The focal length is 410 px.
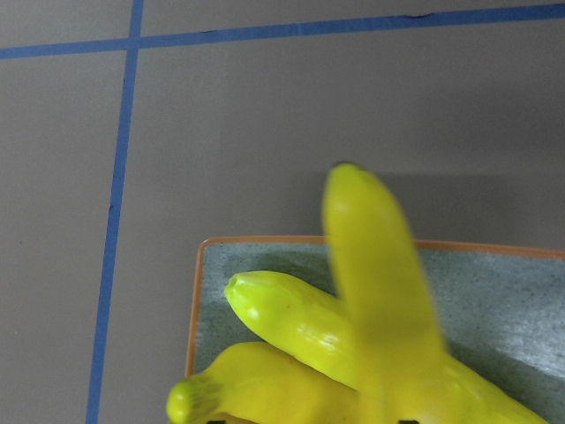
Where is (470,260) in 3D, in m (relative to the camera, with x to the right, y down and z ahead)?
(0.094, 0.023, 0.204)

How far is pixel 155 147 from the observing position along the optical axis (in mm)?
317

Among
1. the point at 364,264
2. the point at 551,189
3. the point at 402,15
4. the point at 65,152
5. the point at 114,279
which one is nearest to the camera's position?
the point at 364,264

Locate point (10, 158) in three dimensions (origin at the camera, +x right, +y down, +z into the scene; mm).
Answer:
(-232, -47, 348)

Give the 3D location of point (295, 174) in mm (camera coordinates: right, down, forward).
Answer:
(9, -28, 289)

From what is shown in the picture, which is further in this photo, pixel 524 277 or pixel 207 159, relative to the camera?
pixel 207 159

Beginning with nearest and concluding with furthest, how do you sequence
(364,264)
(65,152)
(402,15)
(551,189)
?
1. (364,264)
2. (551,189)
3. (402,15)
4. (65,152)

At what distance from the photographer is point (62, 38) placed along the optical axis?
0.351 meters

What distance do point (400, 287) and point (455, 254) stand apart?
0.156 ft

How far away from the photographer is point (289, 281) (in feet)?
0.691

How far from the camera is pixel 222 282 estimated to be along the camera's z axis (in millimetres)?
228

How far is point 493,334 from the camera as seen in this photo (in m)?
0.203

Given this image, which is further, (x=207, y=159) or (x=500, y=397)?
(x=207, y=159)

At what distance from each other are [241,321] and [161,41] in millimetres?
234

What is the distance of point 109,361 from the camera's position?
0.303 meters

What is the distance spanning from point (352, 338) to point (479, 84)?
7.49 inches

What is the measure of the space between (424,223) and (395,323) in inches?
4.26

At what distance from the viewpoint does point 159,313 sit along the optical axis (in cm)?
29.9

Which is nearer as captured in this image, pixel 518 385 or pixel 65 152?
pixel 518 385

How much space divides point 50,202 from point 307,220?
0.696 ft

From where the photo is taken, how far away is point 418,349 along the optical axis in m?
0.175

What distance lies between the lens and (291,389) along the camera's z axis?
7.79 inches

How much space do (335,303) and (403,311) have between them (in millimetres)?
40
